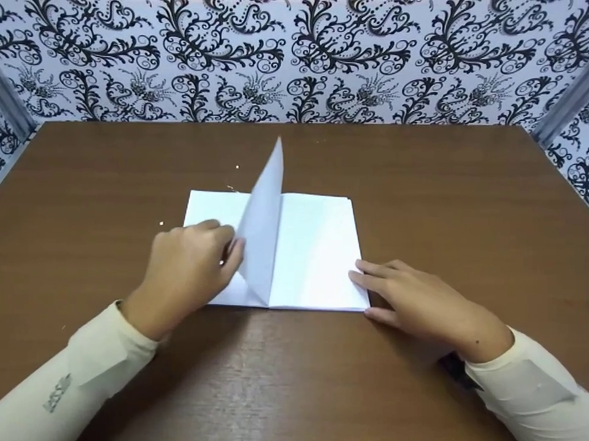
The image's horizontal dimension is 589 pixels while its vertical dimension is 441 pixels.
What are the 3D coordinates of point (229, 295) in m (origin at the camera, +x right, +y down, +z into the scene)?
(-0.092, 0.106, 0.447)

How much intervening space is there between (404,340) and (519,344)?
135 millimetres

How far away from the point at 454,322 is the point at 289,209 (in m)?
0.292

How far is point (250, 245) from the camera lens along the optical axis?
419 mm

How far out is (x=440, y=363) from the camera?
43.0cm

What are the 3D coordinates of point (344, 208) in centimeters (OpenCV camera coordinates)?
(8.6, -2.2, 57.5)

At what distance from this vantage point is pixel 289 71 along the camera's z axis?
0.632 m

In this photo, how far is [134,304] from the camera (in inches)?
11.80

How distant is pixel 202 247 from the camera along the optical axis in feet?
1.051

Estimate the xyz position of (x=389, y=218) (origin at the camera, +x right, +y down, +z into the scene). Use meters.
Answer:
(0.184, -0.004, 0.653)

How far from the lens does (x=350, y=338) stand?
44.2 cm

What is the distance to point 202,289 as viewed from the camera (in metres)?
0.322

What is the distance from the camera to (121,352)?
273 mm

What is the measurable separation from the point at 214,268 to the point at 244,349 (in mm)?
156

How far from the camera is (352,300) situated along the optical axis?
47.2 cm
